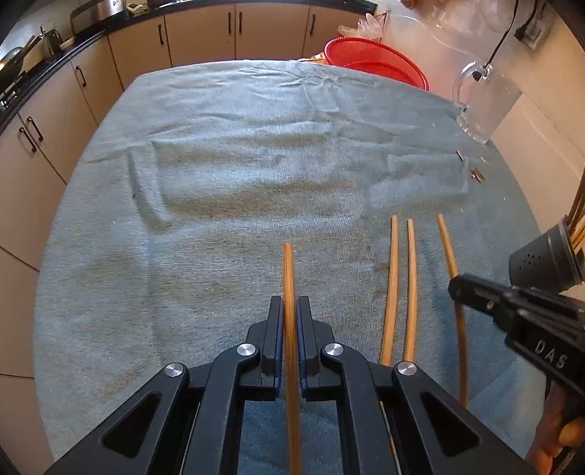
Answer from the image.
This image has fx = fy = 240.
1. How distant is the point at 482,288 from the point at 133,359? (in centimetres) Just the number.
23.6
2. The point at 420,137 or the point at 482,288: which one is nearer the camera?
point at 482,288
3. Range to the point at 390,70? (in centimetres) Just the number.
62.2
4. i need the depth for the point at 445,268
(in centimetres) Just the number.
17.8
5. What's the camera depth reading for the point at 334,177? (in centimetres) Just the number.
20.4
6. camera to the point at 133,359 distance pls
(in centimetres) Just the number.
11.4
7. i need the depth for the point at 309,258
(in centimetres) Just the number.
16.6
